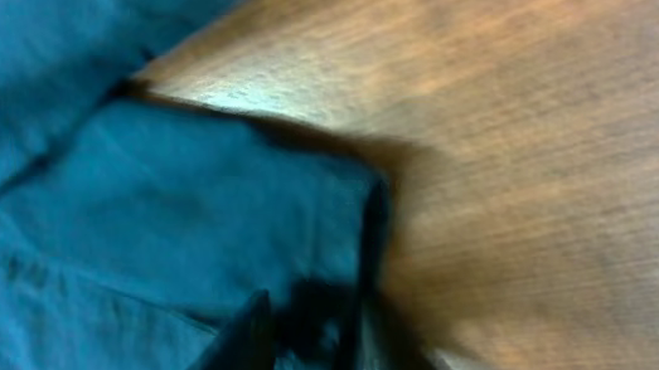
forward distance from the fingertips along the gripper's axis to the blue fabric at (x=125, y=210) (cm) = 3.3
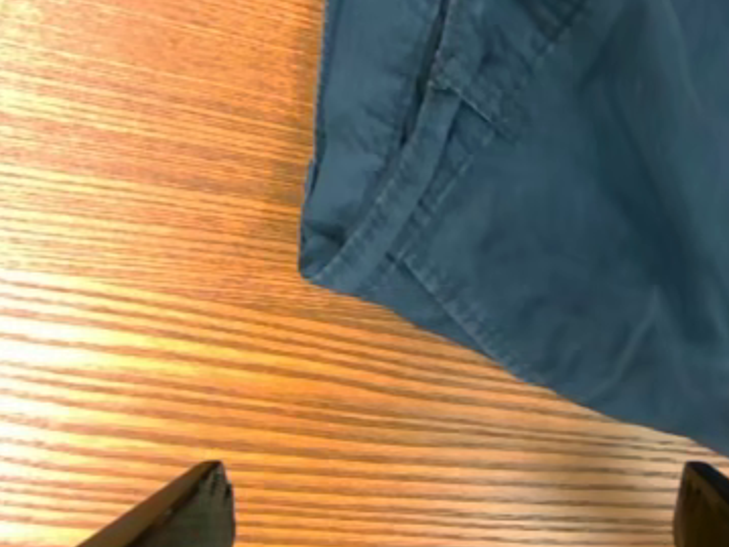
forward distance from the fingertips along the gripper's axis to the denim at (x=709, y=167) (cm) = 16.1
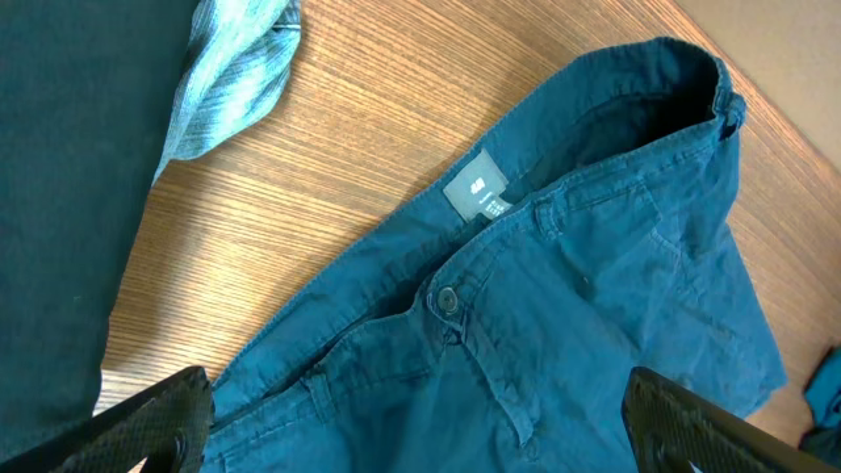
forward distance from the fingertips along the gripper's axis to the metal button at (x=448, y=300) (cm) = 12.7
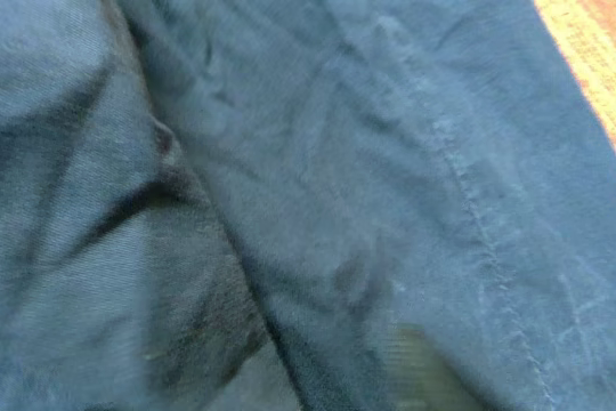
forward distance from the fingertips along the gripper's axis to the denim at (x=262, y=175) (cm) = 3.8
